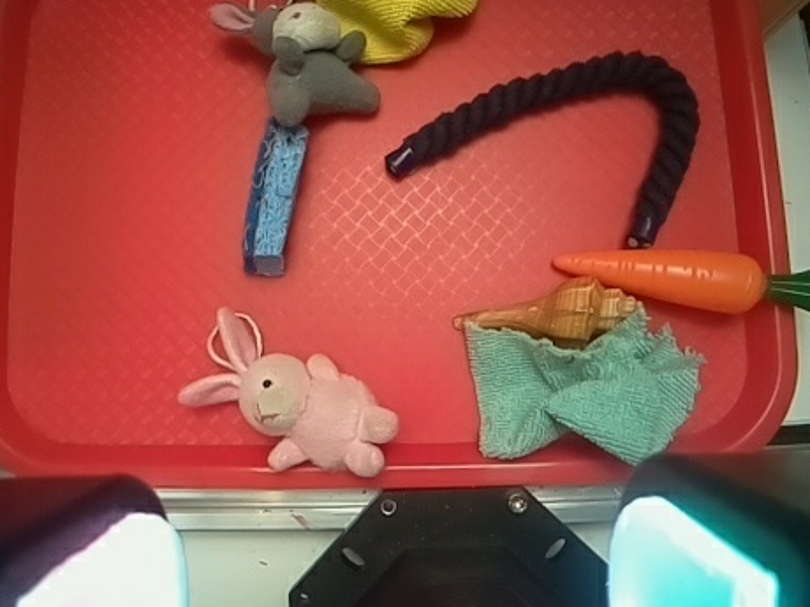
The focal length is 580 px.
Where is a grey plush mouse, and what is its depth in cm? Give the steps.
Location: (314, 81)
Edges: (286, 7), (305, 116)
Size in the image = √((305 − 286)² + (116 − 7)²) = 111 px
Physical size ≈ 5.0 cm
Distance from the camera = focal length × physical size / size in the image = 580 × 5.0 / 111 = 26.1 cm
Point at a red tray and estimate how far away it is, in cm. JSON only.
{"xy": [122, 113], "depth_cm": 30.1}
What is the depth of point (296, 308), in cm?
29.1
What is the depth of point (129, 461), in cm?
27.9
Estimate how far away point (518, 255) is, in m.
0.291
